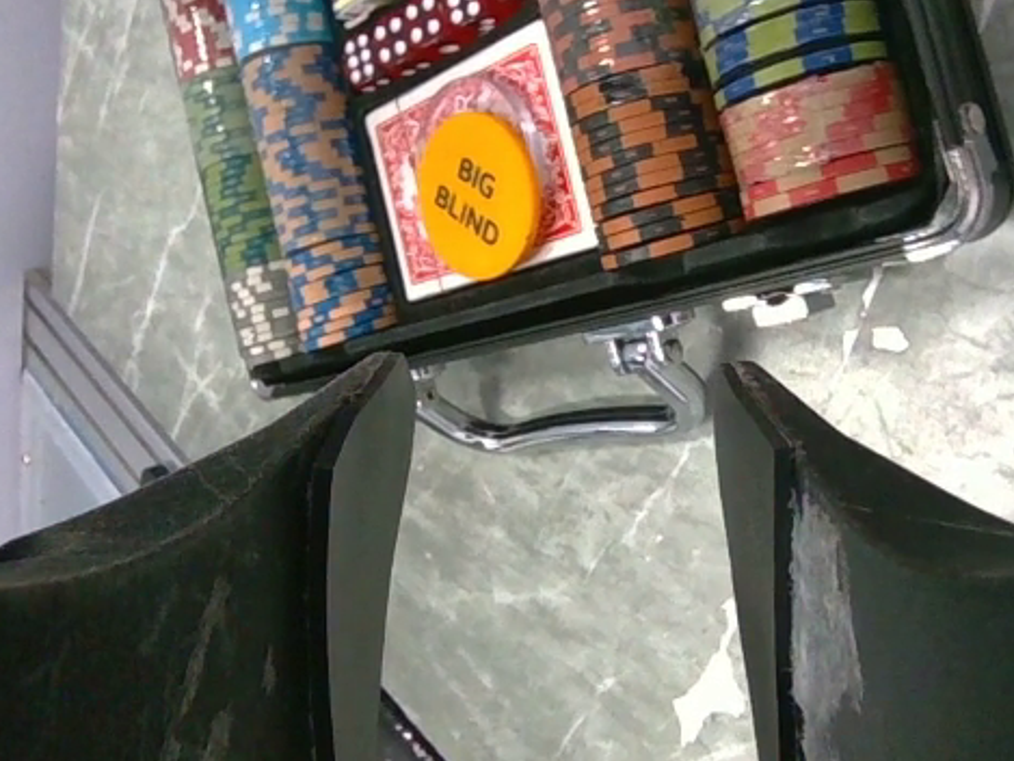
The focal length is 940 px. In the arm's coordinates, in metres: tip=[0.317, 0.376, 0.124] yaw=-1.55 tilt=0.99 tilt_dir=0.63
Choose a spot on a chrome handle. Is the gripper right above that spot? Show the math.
Chrome handle: at (641, 344)
Where the gripper would land: (823, 313)
Error right in the picture: about -0.049 m
Error up in the picture: about -0.013 m
Picture right, in the arm's axes = (cos(yaw), sin(yaw)) = (cos(-1.55), sin(-1.55)) = (0.021, -1.000)
Picture up, in the arm's axes = (-sin(yaw), cos(yaw)) = (1.000, 0.021)
Move = error right * picture right + error up * picture up = -0.049 * (0.021, -1.000) + (-0.013) * (1.000, 0.021) = (-0.014, 0.049) m
New position = tip + move = (0.317, 0.376) + (-0.014, 0.049) = (0.303, 0.425) m
Distance to move = sqrt((-0.014)^2 + 0.049^2) = 0.051 m
Lined up (within 0.02 m)? 0.051 >= 0.02, so no
